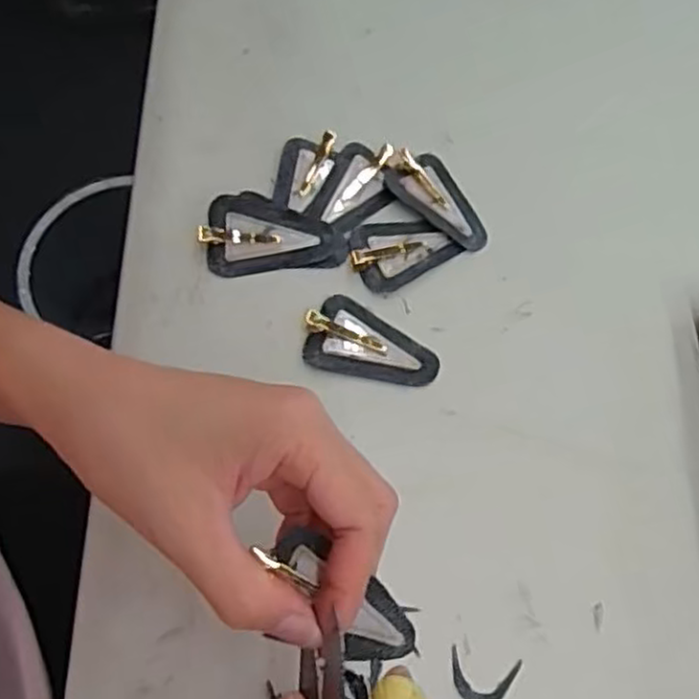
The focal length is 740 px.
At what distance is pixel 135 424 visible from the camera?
9.96 inches

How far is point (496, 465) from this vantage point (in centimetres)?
36.6

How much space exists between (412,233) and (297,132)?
0.093m

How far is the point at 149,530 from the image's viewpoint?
0.246m

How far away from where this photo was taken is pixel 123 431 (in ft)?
0.829

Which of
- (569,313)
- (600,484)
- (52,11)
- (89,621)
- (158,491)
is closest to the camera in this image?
(158,491)

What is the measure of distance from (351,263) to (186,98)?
14.2cm

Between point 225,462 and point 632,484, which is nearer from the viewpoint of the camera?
point 225,462

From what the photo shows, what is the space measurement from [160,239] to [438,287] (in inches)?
5.98

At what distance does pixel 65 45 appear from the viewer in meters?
1.400

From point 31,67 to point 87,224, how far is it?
0.623m

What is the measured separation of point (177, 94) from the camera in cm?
43.0

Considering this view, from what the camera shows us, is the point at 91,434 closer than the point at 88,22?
Yes

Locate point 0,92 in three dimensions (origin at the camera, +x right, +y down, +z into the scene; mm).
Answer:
(-662, -488, 1407)

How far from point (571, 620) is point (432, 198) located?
23.0cm

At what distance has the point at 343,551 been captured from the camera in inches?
10.03

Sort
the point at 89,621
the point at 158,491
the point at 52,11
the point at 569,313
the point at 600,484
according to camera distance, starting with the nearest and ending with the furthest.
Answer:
1. the point at 158,491
2. the point at 89,621
3. the point at 600,484
4. the point at 569,313
5. the point at 52,11

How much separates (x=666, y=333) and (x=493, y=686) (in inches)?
8.06

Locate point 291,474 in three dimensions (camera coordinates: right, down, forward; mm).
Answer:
(-20, 42, 251)

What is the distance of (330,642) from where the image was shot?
10.04 inches

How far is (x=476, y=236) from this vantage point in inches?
16.34

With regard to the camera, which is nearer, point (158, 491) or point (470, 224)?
point (158, 491)

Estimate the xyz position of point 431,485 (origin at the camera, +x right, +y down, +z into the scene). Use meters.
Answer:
(0.039, 0.065, 0.356)
